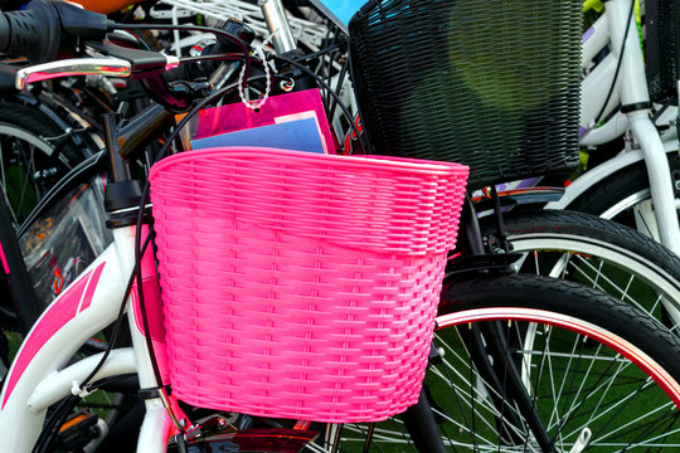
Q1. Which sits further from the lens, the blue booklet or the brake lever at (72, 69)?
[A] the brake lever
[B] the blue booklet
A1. B

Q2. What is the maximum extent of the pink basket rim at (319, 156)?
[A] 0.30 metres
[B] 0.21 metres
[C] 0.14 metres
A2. A

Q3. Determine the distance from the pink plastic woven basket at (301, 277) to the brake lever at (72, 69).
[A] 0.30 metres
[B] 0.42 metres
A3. A

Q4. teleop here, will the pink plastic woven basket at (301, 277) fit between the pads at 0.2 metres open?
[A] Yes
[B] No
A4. B

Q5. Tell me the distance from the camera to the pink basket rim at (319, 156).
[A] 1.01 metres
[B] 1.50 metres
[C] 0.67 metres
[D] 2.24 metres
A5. A

